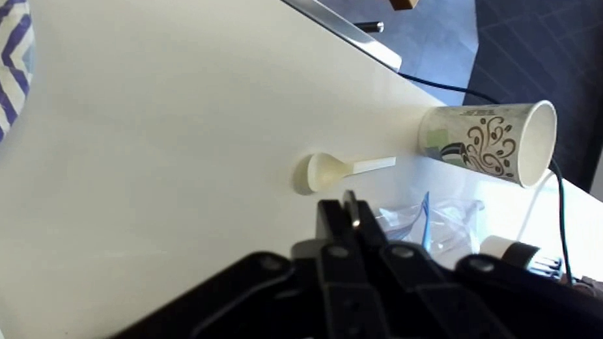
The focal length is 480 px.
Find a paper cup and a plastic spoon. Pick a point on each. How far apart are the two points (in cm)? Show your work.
Paper cup: pixel (494, 140), depth ≈ 46.1 cm
Plastic spoon: pixel (329, 170), depth ≈ 43.3 cm
Offset in the image plane ≈ 16.6 cm
Depth offset = 46.1 − 43.3 = 2.8 cm
Distance = √(offset in the image plane² + depth offset²) = √(16.6² + 2.8²) = 16.8 cm
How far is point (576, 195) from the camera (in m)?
0.942
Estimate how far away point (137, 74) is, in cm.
30.7
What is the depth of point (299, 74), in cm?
39.9
